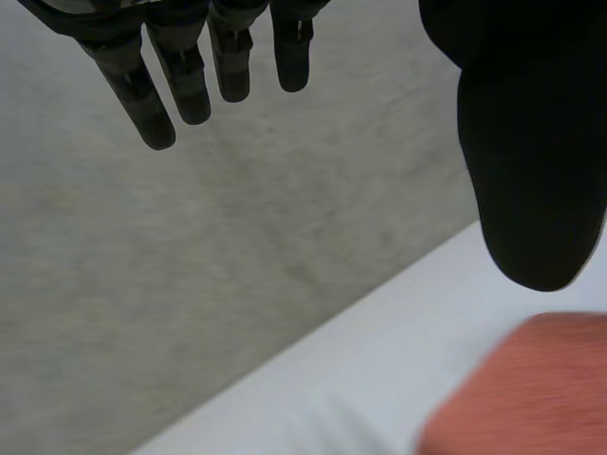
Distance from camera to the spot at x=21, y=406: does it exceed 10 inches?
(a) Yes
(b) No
a
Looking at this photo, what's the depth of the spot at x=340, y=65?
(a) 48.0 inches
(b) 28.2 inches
b
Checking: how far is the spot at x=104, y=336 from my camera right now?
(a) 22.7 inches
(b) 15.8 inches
a
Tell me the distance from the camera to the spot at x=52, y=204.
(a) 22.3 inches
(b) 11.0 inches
a
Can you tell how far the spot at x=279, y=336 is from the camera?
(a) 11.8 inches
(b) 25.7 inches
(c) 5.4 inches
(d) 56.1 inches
b
